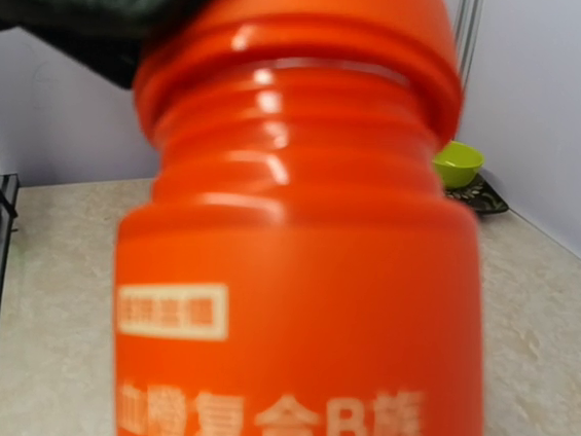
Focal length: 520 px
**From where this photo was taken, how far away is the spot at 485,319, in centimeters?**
53.1 centimeters.

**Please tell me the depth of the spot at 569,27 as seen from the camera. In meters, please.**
0.682 meters.

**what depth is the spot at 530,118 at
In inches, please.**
30.6 inches.

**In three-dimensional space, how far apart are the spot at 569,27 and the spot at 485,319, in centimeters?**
45.8 centimeters.

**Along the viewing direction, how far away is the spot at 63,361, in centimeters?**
41.4 centimeters.

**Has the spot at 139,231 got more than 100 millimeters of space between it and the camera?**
No.

